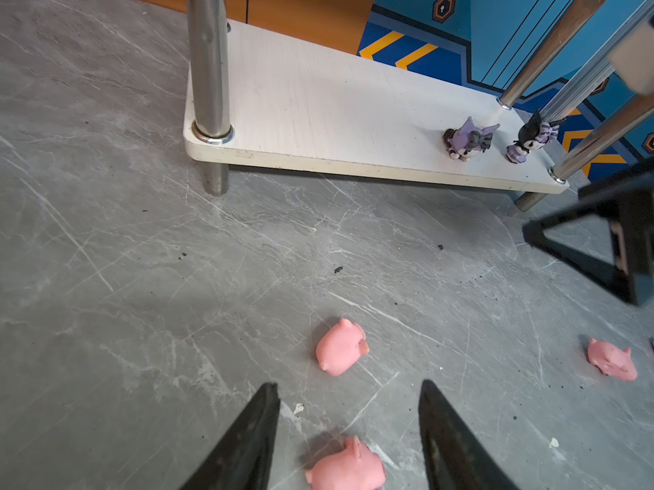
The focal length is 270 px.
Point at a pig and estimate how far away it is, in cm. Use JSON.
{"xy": [348, 466], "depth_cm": 17.2}
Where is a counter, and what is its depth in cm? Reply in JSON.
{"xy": [92, 254], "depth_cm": 20.8}
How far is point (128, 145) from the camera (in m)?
0.264
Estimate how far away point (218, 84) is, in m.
0.189
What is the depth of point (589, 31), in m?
0.609
